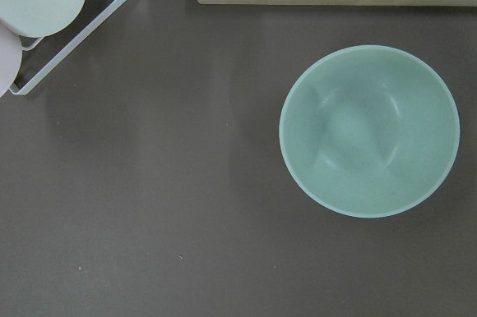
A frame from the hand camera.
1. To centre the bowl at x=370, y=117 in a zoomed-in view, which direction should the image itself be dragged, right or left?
left
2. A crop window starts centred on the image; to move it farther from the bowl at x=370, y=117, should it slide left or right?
left
